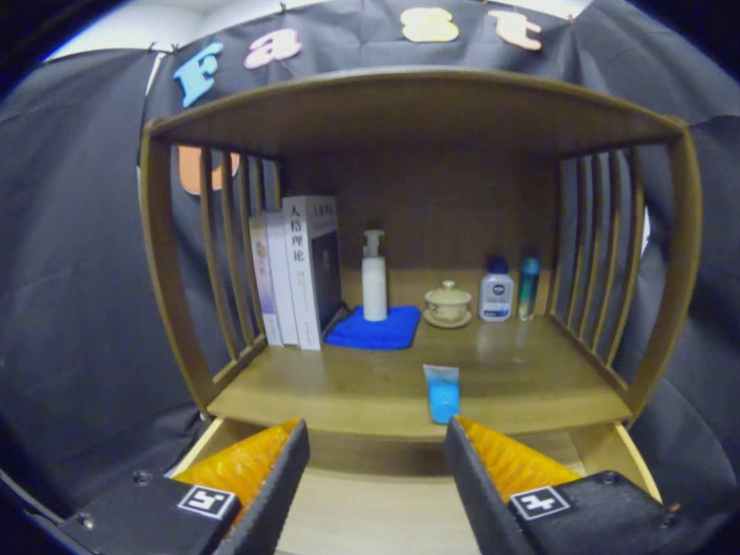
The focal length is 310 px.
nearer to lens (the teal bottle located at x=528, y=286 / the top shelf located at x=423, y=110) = the top shelf
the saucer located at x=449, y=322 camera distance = 52.1 cm
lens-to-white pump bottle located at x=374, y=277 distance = 55.1 cm
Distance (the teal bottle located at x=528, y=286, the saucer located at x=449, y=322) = 18.0 cm
